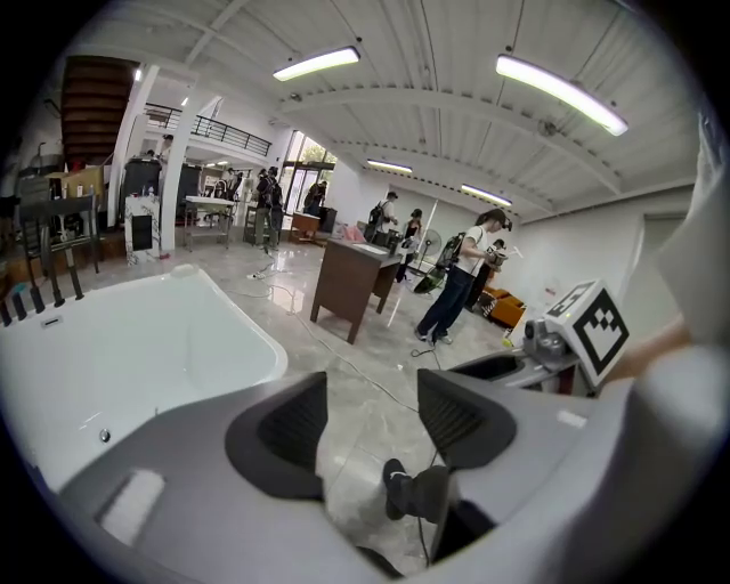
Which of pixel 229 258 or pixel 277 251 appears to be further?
pixel 277 251

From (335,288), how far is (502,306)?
349.5cm

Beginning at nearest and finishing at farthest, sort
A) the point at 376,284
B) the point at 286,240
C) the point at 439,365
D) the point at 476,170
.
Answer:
the point at 439,365
the point at 376,284
the point at 476,170
the point at 286,240

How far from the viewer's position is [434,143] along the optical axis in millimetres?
2533

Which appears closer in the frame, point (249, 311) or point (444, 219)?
point (249, 311)

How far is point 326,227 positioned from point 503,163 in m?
4.925

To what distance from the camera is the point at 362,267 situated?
3.942ft

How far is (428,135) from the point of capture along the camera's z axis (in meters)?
2.344

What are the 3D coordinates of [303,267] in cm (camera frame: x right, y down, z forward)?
(-104.1, -36.4, 272.2)

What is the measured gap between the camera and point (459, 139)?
6.971ft

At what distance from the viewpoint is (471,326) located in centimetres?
260.3

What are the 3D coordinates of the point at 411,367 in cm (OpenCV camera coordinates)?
(36.3, 64.9, 132.9)

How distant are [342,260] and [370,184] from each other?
4733mm

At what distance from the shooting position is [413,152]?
3.199m

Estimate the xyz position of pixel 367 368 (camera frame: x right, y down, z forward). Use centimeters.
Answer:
(0.4, 58.1, 118.9)

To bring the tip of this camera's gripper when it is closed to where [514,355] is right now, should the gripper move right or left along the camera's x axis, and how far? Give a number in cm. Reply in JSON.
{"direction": "right", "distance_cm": 16.4}

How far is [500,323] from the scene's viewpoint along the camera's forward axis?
316.4cm

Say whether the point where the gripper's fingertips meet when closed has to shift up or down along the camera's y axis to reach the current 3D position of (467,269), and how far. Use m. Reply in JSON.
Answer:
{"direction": "up", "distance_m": 0.241}

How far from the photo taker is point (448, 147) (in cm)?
248.8

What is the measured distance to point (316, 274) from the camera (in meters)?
2.611

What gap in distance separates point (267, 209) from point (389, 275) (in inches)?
100.06

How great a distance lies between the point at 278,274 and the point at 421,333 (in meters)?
1.946

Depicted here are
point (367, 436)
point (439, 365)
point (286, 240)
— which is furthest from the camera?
point (286, 240)

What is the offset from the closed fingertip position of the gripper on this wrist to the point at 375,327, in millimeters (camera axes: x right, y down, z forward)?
(80, 342, 1630)

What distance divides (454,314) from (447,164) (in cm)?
332.5

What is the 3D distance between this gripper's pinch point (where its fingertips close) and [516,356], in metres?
0.173

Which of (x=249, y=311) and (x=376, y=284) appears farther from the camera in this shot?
(x=376, y=284)
